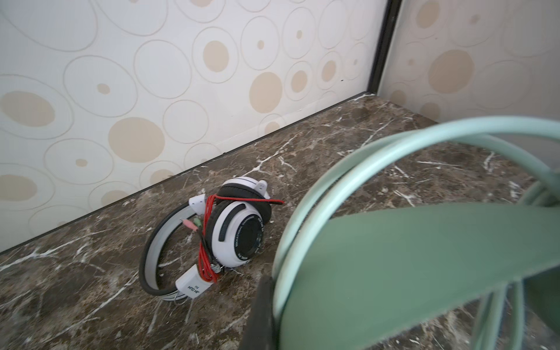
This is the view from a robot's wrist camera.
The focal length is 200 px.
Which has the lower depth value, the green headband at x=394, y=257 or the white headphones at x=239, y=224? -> The green headband.
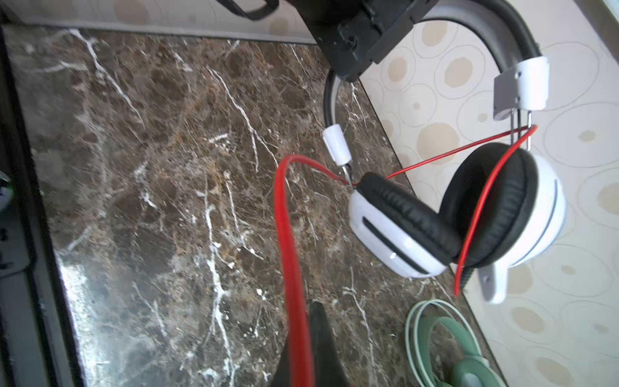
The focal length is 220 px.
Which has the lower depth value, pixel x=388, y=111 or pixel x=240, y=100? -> Pixel x=240, y=100.
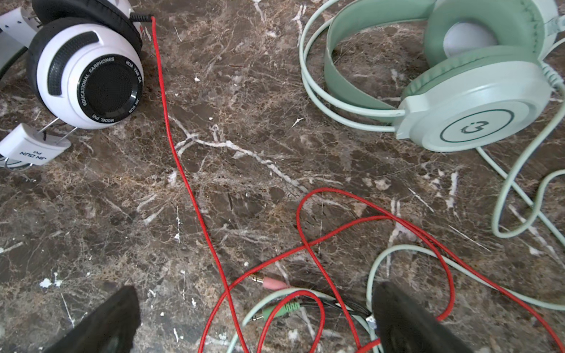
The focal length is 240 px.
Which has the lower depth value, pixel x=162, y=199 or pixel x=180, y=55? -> Pixel x=162, y=199.
